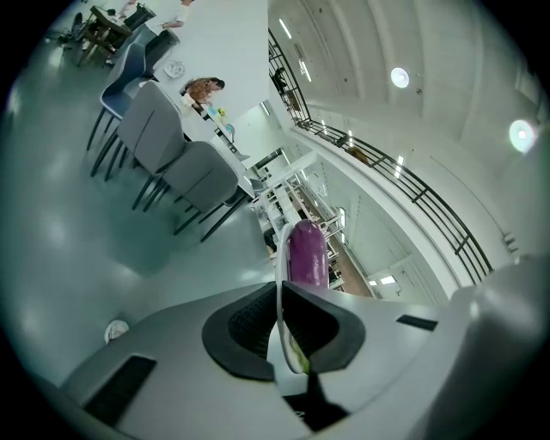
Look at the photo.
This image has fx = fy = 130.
(1) Of the spot at pixel (288, 125) and the spot at pixel (199, 107), which one is farther from the camera?
Solution: The spot at pixel (288, 125)
(2) Judge whether the spot at pixel (288, 152) lies more than 300 centimetres away from the camera.
Solution: Yes
(3) At what distance from the camera does the spot at pixel (363, 195) appear? A rough figure will do. Spell it out.
Solution: Two hundred seventy-one centimetres
(4) Is the spot at pixel (221, 239) or is the spot at pixel (260, 119) the farther one from the camera?
Solution: The spot at pixel (260, 119)
(5) Could you work out the distance between the spot at pixel (288, 152) and the spot at pixel (199, 107)? A rough figure will do. Spell it out.
Solution: Five hundred thirteen centimetres
(6) Distance from the spot at pixel (288, 125) to the spot at pixel (259, 111)? A rough figure will do. Spell it out.
Solution: One hundred fifty-two centimetres
(7) Please compute the straight-line distance between the spot at pixel (260, 119) and the spot at pixel (363, 195). A rough figure will do. Spell it out.
Solution: Five hundred forty-two centimetres
(8) How far into the scene is the spot at pixel (259, 111), counting from the camera? A rough figure will do. Spell it out.
Solution: Four hundred seventy-eight centimetres
